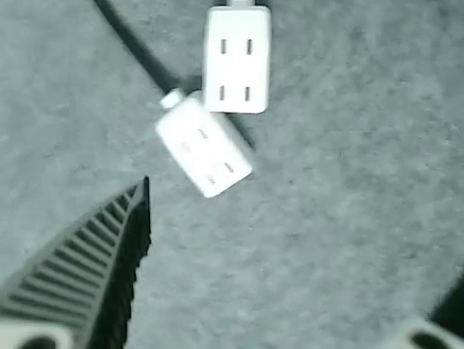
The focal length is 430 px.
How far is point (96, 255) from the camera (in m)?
0.092
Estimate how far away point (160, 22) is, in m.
0.225
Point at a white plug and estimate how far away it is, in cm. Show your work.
Position in the image: (237, 40)
Edge pixels: (205, 50), (269, 52)
Apparent size = sqrt((269 - 205)^2 + (52 - 50)^2) = 64 px
True size ≈ 2.9 cm
Distance from the camera = focal length * true size / apparent size = 430 * 2.9 / 64 = 19.5 cm
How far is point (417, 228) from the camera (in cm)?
22.6
